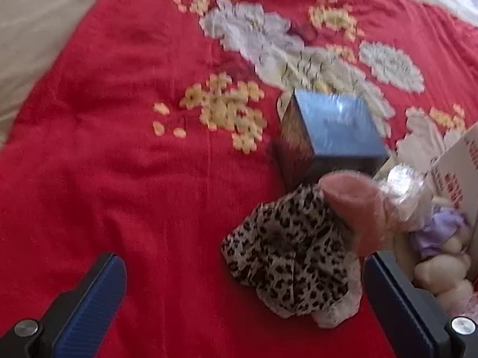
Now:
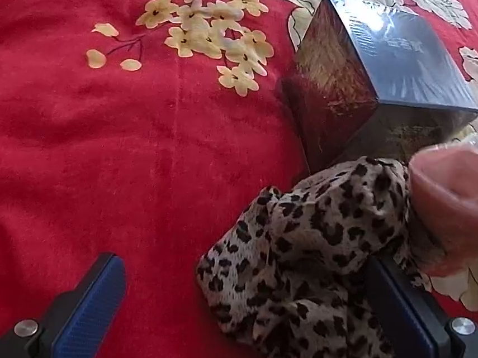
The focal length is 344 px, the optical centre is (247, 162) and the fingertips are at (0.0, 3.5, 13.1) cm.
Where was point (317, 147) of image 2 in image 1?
[289, 181]
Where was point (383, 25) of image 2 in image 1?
[327, 109]
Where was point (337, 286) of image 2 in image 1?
[292, 250]
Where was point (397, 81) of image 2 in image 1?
[327, 143]
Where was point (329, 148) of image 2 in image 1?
[295, 181]
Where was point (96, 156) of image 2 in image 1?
[165, 184]
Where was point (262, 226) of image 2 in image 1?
[256, 222]
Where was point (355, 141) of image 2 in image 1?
[307, 176]
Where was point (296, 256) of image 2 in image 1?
[270, 236]
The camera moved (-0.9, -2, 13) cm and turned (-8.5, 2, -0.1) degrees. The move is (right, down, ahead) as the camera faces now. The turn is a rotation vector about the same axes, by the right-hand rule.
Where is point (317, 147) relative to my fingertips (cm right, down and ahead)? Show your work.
Match in image 1: (289, 181)
Lens distortion: small
Without the rotation = (289, 181) rotated by (8.5, -2, 0.1) degrees = (277, 130)
Disparity in x = 277 - 317 = -40 px
Pixels from centre = 277 - 247 = 30 px
Depth = (focal length · move right - pixels from centre · move ahead) / disparity = (344 · (-0.9) - 30 · 13) / (-40) = (-309.6 - 390) / (-40) = -699.6 / (-40) = 17.5 cm
Right of the camera = (x - centre x) · depth / focal length = (317 - 247) · 17.5 / 344 = 3.6 cm
Down from the camera = (y - centre y) · depth / focal length = (147 - 162) · 17.5 / 344 = -0.8 cm
From the fingertips = (right, down, depth) - fingertips = (3.6, -0.8, 17.5) - (0.0, 3.5, 13.1) = (3.6, -4.3, 4.4) cm
Would the fingertips close on that exact spot? no
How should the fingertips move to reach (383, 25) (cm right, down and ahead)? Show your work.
Match in image 1: (327, 109)
Lens distortion: too large to triangulate
Depth by eye ≈ 15.4 cm
Right of the camera ≈ 6.9 cm
Down from the camera ≈ -6.9 cm
From the fingertips = (right, down, depth) - fingertips = (6.9, -6.9, 15.4) - (0.0, 3.5, 13.1) = (6.9, -10.4, 2.3) cm
Would the fingertips close on that exact spot? no
